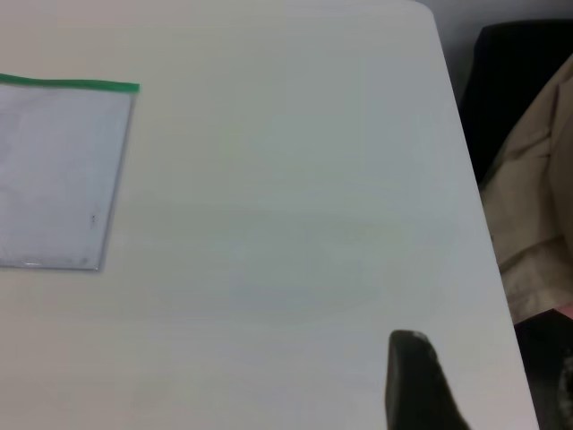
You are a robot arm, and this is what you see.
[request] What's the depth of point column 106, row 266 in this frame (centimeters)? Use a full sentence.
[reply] Seen from the camera, point column 106, row 266 lies at a depth of 45.5 cm.
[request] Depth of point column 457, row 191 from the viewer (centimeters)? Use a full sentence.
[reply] Looking through the camera, point column 457, row 191 is about 54.1 cm away.
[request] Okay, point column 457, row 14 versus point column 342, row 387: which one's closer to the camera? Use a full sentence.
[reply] Of point column 457, row 14 and point column 342, row 387, nearest the camera position is point column 342, row 387.
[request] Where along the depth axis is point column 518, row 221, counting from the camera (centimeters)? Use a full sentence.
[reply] Seen from the camera, point column 518, row 221 lies at a depth of 67.9 cm.
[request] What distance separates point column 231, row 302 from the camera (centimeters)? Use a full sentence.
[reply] Measured from the camera, point column 231, row 302 is 45.2 cm away.
